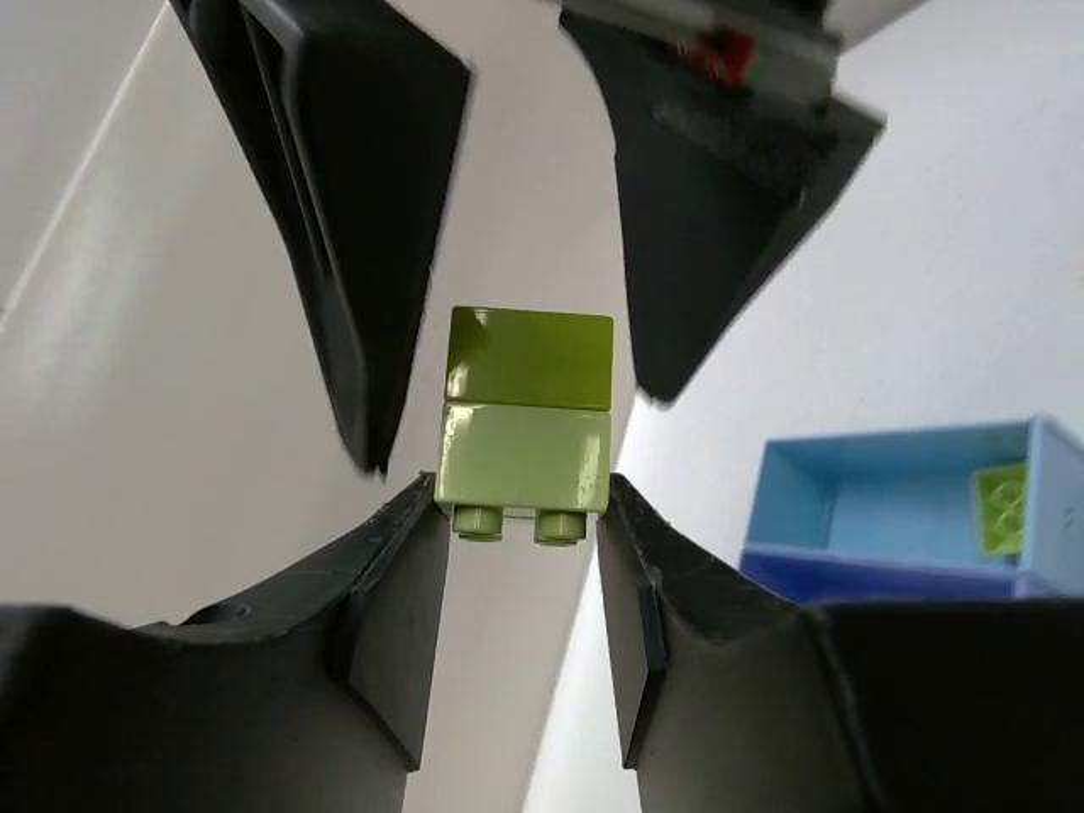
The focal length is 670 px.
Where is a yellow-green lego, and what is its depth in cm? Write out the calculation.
Pixel: (1000, 502)
Edges: (995, 555), (1000, 467)
Apparent size = sqrt((1000 - 995)**2 + (555 - 467)**2) = 88 px
Physical size ~ 4.7 cm
Depth = focal length * physical size / apparent size = 670 * 4.7 / 88 = 35.8 cm
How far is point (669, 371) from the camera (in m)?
0.180
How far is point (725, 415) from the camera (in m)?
0.591
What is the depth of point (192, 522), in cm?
50.1
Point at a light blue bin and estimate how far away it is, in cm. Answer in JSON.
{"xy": [847, 492], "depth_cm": 44.9}
